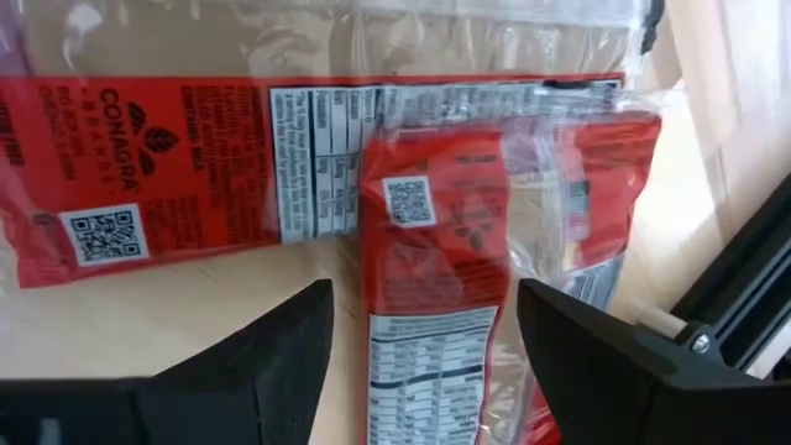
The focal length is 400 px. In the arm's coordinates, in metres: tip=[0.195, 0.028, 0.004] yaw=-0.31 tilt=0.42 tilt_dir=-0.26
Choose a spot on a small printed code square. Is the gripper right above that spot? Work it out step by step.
Small printed code square: at (105, 233)
Going straight down, the gripper lands at: (422, 285)
Gap right in the image ≈ -0.073 m
Gap up in the image ≈ 0.023 m
Image right, in the arm's axes = (cos(yaw), sin(yaw)) = (cos(-0.31), sin(-0.31)) = (0.952, -0.305)
Image up, in the arm's axes = (-sin(yaw), cos(yaw)) = (0.305, 0.952)
Move = gap right × image right + gap up × image up = -0.073 × (0.952, -0.305) + 0.023 × (0.305, 0.952) = (-0.062, 0.044) m
Target = tip + move = (0.195, 0.028) + (-0.062, 0.044) = (0.133, 0.072) m
Length of the move = √((-0.062)² + 0.044²) = 0.076 m
Lined up (within 0.02 m)? 0.076 ≥ 0.02, so no
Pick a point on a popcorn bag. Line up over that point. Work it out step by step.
Popcorn bag: at (193, 110)
Going straight down, the gripper lands at: (422, 285)
Gap right in the image ≈ -0.052 m
Gap up in the image ≈ 0.048 m
Image right, in the arm's axes = (cos(yaw), sin(yaw)) = (cos(-0.31), sin(-0.31)) = (0.952, -0.305)
Image up, in the arm's axes = (-sin(yaw), cos(yaw)) = (0.305, 0.952)
Move = gap right × image right + gap up × image up = -0.052 × (0.952, -0.305) + 0.048 × (0.305, 0.952) = (-0.035, 0.062) m
Target = tip + move = (0.195, 0.028) + (-0.035, 0.062) = (0.160, 0.090) m
Length of the move = √((-0.035)² + 0.062²) = 0.071 m
Lined up before moving (within 0.02 m)? 0.071 ≥ 0.02, so no
